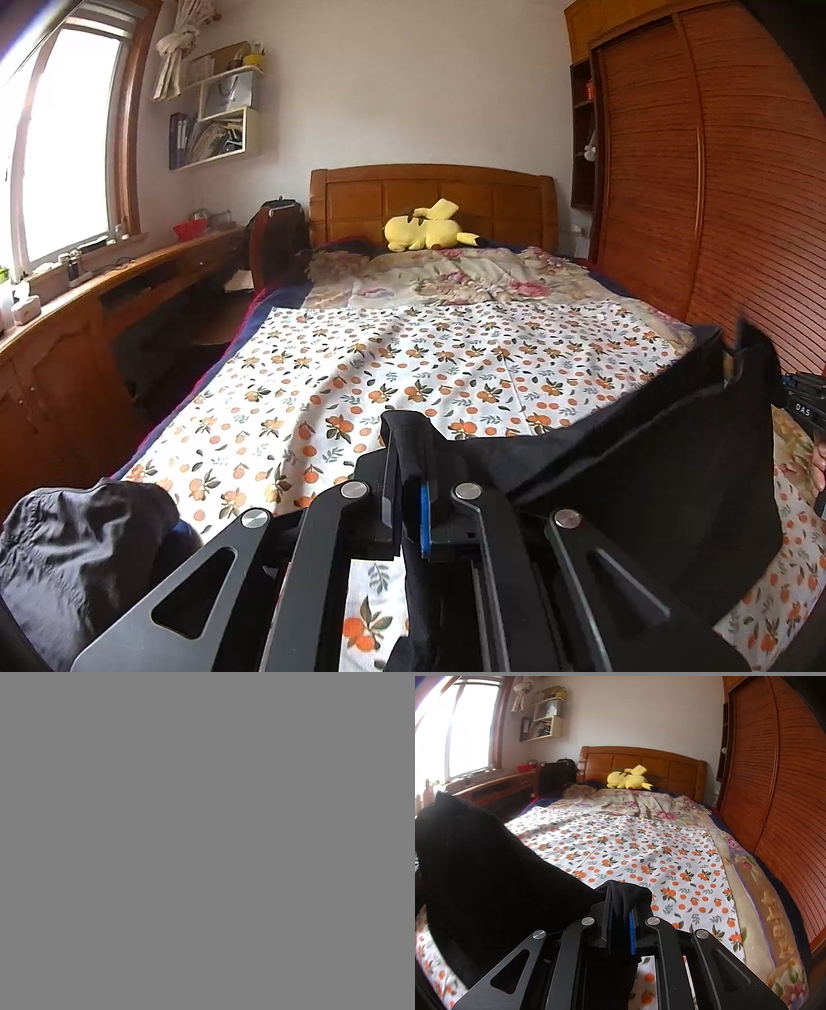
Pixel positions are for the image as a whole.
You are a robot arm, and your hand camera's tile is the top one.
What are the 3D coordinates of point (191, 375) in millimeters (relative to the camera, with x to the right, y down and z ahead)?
(-762, 94, 912)

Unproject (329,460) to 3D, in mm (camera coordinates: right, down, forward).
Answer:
(-121, 166, 441)

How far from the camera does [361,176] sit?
163.9cm

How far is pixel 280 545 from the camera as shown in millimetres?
62

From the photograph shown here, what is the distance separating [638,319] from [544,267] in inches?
28.84

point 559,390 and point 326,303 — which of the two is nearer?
point 559,390

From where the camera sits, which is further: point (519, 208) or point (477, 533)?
point (519, 208)

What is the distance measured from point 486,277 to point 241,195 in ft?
5.250

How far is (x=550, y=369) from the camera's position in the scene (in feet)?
2.210

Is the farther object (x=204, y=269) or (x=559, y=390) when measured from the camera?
(x=204, y=269)

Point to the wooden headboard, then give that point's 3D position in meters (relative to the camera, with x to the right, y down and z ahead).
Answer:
(433, 196), at (0.133, -0.870, 1.682)

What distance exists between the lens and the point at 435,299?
1097mm

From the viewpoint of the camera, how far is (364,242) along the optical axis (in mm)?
1609

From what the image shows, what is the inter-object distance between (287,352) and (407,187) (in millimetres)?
1324

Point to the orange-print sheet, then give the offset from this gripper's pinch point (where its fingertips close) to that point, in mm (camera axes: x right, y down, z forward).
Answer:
(361, 372), offset (-103, 17, 526)

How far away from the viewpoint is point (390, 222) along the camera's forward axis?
5.211ft

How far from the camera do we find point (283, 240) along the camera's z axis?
1.253 meters

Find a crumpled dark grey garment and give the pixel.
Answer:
[77, 557]

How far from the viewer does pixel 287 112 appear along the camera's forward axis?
1453 millimetres

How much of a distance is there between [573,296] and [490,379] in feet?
2.358
